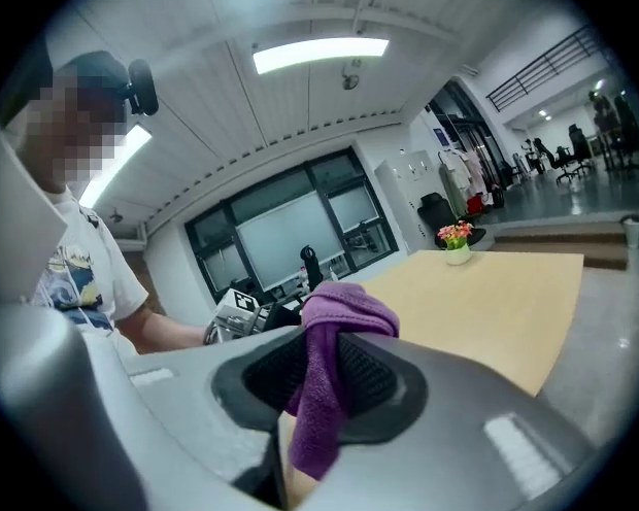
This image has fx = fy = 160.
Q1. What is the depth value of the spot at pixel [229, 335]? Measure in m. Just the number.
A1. 0.22

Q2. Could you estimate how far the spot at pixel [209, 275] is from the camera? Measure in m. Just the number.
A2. 2.48

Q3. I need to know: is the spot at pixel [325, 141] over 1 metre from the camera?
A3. yes

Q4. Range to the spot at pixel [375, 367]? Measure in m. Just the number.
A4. 0.06

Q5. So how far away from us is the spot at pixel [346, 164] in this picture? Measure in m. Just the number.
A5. 2.61

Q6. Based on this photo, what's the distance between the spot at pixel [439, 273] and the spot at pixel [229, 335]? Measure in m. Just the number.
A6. 0.81

